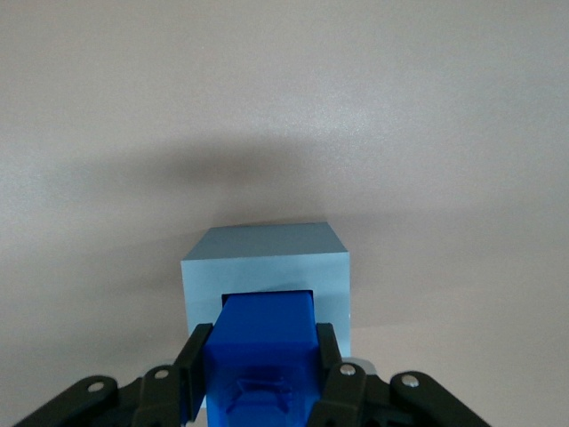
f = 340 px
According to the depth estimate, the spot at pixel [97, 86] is 24.4 cm from the camera.
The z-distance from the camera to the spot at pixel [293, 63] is 24.5 cm.
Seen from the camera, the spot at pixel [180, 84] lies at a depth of 24.5 cm.
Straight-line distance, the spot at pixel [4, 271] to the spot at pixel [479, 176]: 37.6 cm.
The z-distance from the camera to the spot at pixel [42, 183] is 25.4 cm.
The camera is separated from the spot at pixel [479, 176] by 26.3 cm.
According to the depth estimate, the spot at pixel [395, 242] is 27.0 cm from the camera.
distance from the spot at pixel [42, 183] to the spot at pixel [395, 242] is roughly 27.3 cm
